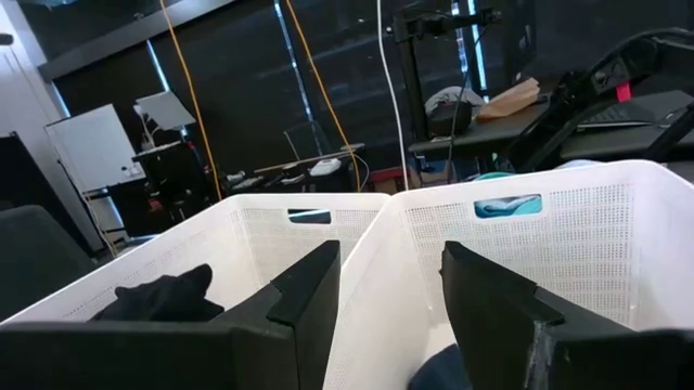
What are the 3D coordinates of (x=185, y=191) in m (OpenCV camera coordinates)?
(-1.137, -0.049, 2.423)

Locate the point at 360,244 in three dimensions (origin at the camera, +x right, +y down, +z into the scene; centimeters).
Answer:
(1.1, 4.8, 36.3)

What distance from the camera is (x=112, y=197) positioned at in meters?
3.635

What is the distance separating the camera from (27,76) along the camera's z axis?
3.561 m

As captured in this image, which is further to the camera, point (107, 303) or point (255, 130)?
point (255, 130)

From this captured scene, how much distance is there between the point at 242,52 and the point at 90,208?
2344 mm

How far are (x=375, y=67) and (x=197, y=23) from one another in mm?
1744

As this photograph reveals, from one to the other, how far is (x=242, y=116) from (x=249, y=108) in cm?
11.2

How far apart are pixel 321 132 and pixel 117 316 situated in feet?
9.940

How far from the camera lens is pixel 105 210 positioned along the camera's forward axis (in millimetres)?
3775

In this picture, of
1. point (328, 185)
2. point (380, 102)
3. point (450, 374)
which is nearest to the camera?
point (450, 374)

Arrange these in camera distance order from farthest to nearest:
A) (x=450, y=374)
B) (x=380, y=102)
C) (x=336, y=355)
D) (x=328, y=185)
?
(x=380, y=102) > (x=328, y=185) > (x=450, y=374) > (x=336, y=355)

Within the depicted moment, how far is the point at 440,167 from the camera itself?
1160mm

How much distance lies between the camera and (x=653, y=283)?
0.387m

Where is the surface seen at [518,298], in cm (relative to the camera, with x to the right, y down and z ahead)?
(3.2, 1.9, 6.7)

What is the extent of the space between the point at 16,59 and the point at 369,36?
139.87 inches

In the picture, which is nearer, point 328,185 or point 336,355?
point 336,355

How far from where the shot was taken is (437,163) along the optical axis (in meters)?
1.159

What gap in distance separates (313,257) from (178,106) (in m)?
3.811

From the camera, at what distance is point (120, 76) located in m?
3.564

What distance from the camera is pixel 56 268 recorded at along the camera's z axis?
1396mm

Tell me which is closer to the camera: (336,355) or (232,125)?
(336,355)

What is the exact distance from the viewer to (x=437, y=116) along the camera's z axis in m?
1.209
